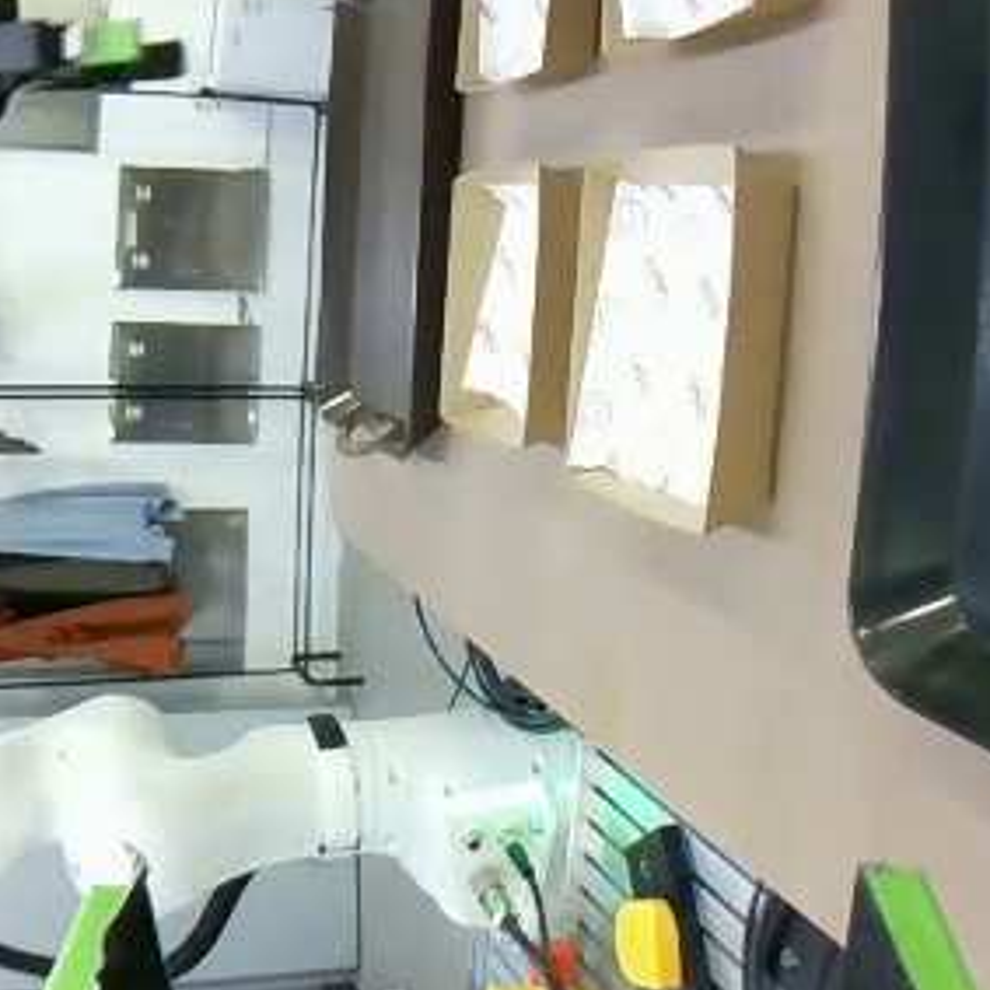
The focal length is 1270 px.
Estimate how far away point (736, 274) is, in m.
0.447
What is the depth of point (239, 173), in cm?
400.5
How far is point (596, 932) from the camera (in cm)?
89.8
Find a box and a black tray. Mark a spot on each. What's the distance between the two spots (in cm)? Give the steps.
Box: pixel (687, 285), depth ≈ 48.1 cm
Black tray: pixel (383, 180), depth ≈ 94.7 cm
Difference across the image ≈ 24.1 cm
Depth difference = 94.7 − 48.1 = 46.6 cm
Straight-line distance = √(difference across the image² + depth difference²) = √(24.1² + 46.6²) = 52.5 cm
